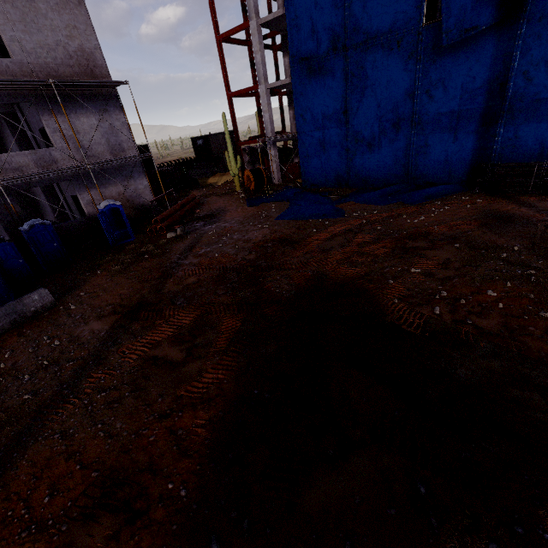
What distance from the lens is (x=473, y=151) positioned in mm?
14953

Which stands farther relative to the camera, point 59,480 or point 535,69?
point 535,69

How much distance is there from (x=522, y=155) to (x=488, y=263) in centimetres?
988

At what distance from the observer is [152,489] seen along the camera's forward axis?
427 cm

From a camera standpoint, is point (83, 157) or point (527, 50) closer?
point (527, 50)

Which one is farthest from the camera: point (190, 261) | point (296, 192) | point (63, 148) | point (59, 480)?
point (296, 192)

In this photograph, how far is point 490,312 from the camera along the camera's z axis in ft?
21.6

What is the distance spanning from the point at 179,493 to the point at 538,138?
19.7 meters

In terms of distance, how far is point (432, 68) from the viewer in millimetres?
14383

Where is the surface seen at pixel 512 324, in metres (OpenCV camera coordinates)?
(5.36, 1.13, 6.16)

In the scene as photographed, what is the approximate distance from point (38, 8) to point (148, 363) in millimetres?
19372

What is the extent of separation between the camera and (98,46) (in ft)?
53.0

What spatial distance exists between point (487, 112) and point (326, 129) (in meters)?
9.00

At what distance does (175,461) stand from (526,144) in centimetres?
1941

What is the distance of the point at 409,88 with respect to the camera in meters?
15.3

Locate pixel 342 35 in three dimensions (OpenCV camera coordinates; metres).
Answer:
(4.03, -13.93, 16.00)

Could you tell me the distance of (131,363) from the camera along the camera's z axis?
6898mm

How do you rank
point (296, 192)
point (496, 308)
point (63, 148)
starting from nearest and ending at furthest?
point (496, 308), point (63, 148), point (296, 192)

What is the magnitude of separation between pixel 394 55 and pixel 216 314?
1706 cm

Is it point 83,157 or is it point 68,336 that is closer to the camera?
point 68,336

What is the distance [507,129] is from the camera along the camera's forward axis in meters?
13.8

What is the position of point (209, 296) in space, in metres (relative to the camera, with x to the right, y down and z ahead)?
(-2.20, 0.77, 9.34)

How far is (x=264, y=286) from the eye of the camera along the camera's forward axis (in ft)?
31.0
